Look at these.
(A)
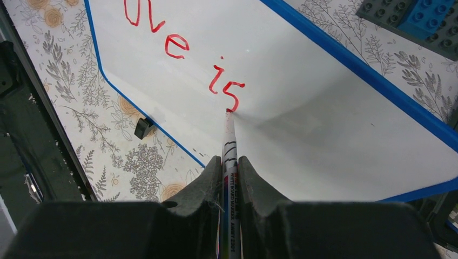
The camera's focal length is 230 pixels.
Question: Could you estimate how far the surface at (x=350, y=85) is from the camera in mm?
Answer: 120 mm.

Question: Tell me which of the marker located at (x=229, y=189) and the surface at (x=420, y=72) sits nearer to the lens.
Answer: The marker located at (x=229, y=189).

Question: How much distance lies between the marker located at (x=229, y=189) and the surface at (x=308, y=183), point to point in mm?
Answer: 97 mm.

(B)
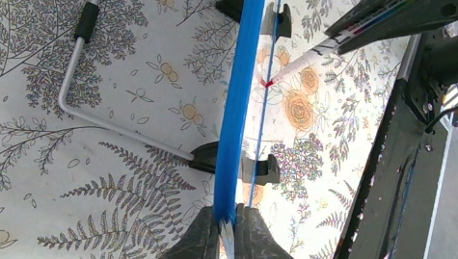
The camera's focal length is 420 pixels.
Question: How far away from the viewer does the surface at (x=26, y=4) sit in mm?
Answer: 270 mm.

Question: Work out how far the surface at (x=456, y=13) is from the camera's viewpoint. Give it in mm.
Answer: 241 mm.

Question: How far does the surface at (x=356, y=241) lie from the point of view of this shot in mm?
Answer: 410 mm.

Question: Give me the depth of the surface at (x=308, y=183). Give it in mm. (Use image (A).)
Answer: 191 mm.

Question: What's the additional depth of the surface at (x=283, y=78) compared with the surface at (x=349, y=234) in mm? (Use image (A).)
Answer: 112 mm.

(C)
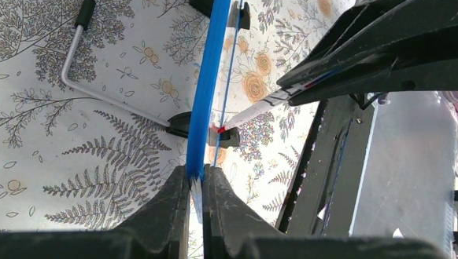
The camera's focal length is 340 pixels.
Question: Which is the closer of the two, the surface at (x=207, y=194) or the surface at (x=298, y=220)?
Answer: The surface at (x=207, y=194).

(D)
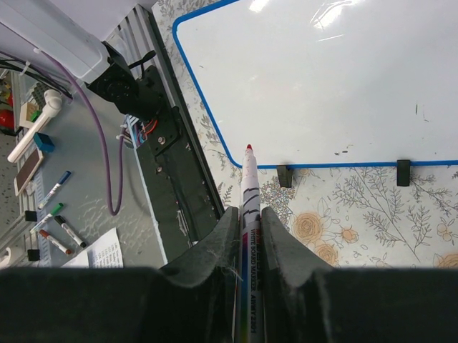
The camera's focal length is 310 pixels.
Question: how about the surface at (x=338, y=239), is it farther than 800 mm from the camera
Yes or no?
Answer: No.

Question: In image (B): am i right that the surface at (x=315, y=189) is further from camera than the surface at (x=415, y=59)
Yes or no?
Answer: No.

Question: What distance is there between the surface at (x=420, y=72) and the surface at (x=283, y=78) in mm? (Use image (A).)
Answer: 239 mm.

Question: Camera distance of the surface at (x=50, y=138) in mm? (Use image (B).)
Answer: 256 mm.

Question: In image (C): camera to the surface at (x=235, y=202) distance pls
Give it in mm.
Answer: 98 mm.

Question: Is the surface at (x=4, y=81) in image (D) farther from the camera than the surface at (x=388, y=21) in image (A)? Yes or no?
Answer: Yes.

